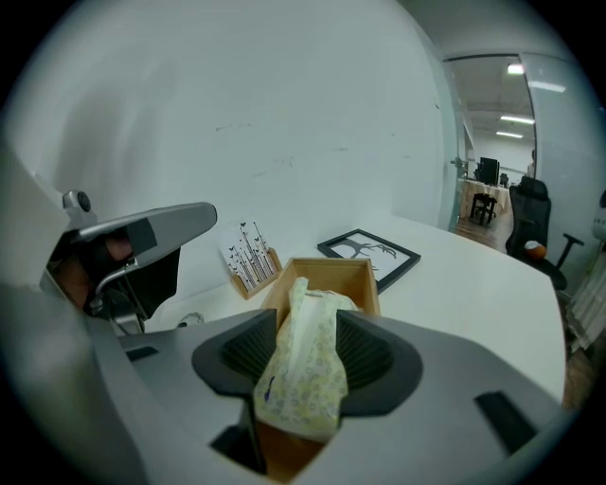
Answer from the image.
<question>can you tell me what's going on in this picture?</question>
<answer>a gripper is holding a pale patterned cloth over a wooden box on a white table, with a framed tree picture and a heart-patterned card nearby and an office chair off to the right.</answer>
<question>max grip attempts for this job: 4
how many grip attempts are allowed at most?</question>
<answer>4 attempts</answer>
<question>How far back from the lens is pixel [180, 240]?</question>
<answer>79 mm</answer>
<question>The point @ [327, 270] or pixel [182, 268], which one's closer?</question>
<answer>the point @ [327, 270]</answer>
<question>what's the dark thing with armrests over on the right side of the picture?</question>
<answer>a black office chair</answer>
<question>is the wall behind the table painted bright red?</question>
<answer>no, it's white</answer>
